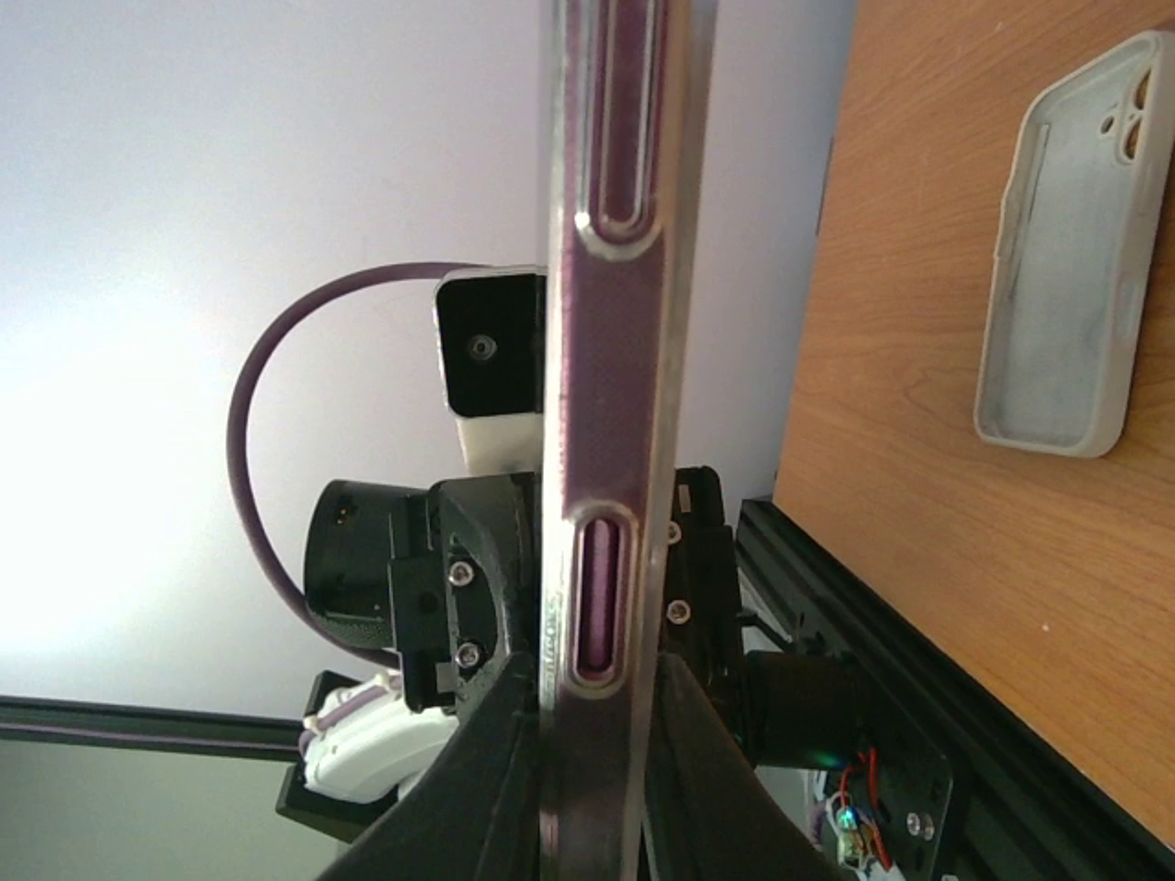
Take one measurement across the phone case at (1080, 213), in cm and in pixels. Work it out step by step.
True size: about 15.3 cm
Edge pixels: (1039, 450), (1109, 52)
Apparent size = sqrt((1109 - 1039)^2 + (450 - 52)^2) = 404 px
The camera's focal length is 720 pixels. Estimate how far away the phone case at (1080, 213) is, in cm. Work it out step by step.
Distance from the camera = focal length * true size / apparent size = 720 * 15.3 / 404 = 27.3 cm
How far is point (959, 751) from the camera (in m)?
0.313
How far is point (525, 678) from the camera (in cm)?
8.3
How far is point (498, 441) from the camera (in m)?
0.219
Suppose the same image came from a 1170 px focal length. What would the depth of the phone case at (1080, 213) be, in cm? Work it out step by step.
Distance from the camera = focal length * true size / apparent size = 1170 * 15.3 / 404 = 44.3 cm
